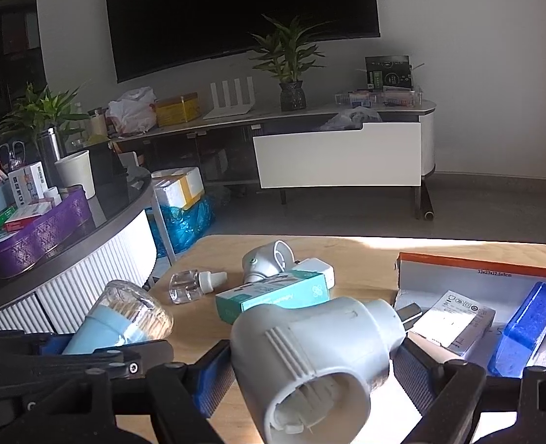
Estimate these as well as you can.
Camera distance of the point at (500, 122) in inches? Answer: 51.5 inches
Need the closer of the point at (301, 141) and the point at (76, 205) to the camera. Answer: The point at (76, 205)
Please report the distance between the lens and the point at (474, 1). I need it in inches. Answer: 44.3 inches
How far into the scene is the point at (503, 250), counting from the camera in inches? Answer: 16.5 inches
